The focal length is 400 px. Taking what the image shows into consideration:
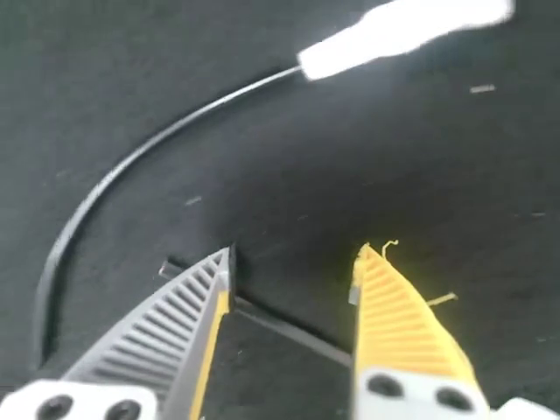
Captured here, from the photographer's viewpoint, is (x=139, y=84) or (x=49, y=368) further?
(x=49, y=368)

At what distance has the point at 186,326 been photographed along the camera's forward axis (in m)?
0.09

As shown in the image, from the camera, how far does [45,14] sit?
9.4 centimetres

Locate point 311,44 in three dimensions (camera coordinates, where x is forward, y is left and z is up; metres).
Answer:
(0.101, -0.010, 0.040)

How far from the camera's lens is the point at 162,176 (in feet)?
0.36

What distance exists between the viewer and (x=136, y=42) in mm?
98

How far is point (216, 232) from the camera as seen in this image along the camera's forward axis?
11.7cm

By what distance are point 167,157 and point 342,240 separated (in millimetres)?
57

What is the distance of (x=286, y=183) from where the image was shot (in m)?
0.11

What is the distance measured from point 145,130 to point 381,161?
0.214 feet

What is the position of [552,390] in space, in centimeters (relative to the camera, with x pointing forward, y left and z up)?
(14.9, -10.7, -7.0)

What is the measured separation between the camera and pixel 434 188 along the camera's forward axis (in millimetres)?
117

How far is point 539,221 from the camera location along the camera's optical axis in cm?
12.3

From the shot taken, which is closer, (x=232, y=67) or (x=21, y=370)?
(x=232, y=67)

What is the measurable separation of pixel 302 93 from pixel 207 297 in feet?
0.19

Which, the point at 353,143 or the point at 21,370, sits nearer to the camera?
the point at 353,143

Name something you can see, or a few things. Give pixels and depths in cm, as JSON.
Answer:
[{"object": "plug", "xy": [402, 30], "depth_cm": 10.1}]

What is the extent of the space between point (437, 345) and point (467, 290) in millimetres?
53
